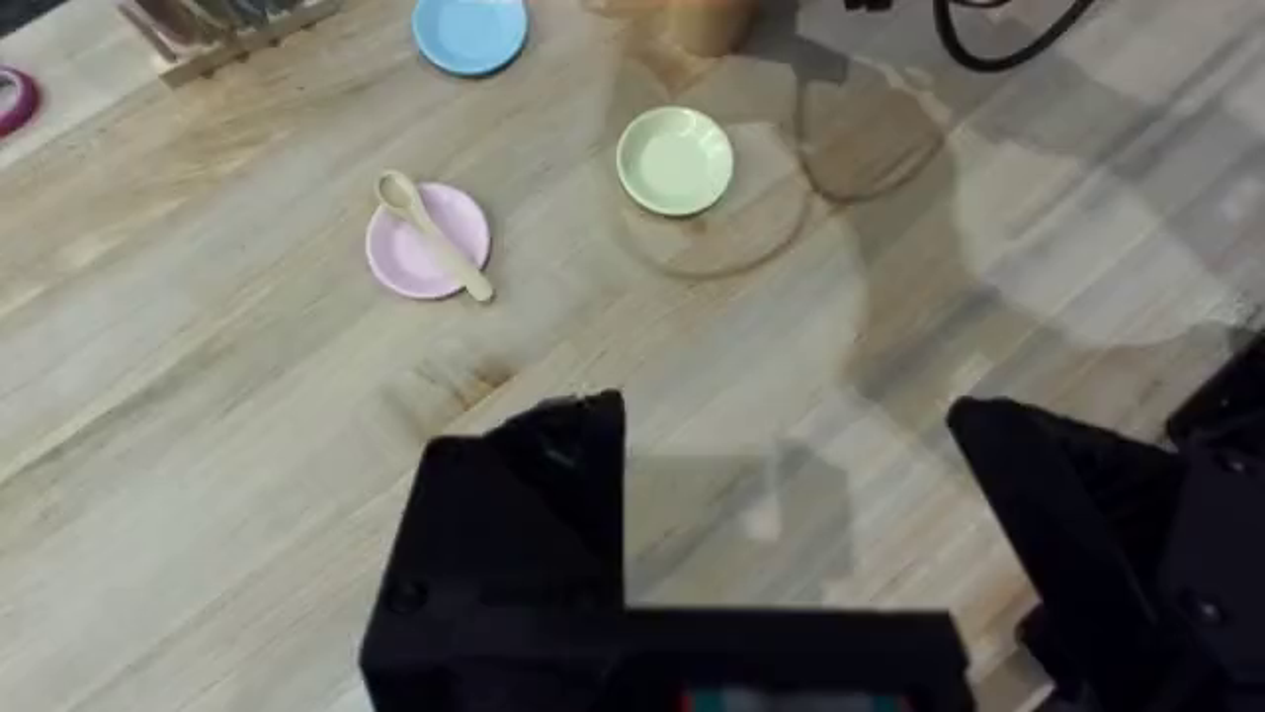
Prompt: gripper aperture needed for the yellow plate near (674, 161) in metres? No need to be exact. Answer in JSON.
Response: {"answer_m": 0.08}

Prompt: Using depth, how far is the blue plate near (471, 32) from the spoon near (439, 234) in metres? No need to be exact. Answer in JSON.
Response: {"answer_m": 0.15}

